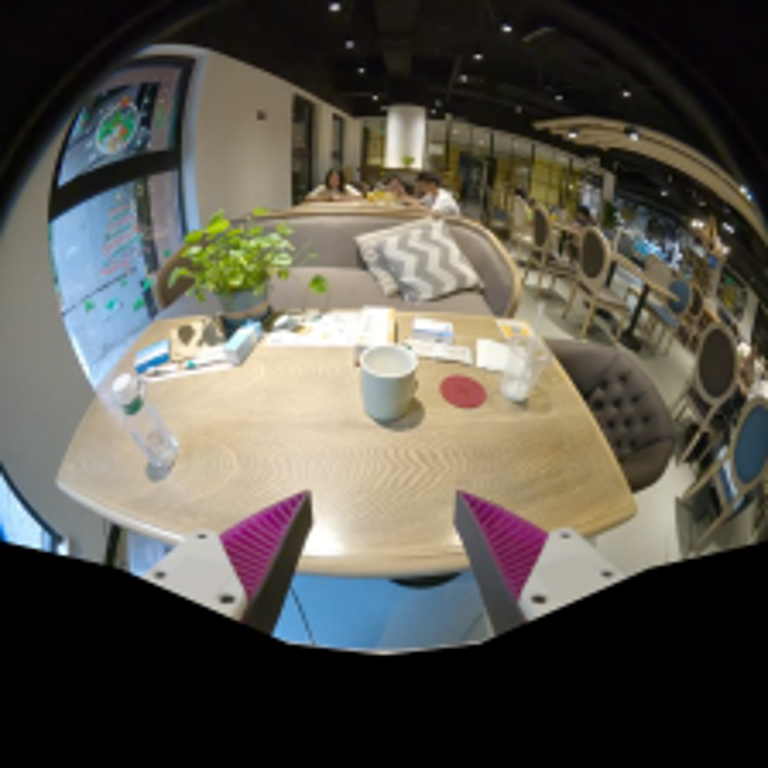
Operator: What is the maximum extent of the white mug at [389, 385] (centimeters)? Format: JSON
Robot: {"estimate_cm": 11.7}
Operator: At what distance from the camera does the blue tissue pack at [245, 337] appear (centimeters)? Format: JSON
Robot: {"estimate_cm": 58.7}
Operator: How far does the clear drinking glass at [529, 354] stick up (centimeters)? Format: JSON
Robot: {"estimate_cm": 10.8}
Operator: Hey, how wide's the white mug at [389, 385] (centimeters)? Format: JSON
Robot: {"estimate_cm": 7.8}
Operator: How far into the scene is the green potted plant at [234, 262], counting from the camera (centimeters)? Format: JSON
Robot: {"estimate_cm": 55.2}
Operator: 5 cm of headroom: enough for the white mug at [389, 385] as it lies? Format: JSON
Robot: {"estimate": false}
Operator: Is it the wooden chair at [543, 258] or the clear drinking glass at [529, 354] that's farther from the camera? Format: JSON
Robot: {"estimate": "wooden chair"}
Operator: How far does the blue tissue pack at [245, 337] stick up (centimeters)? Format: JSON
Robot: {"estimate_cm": 4.1}
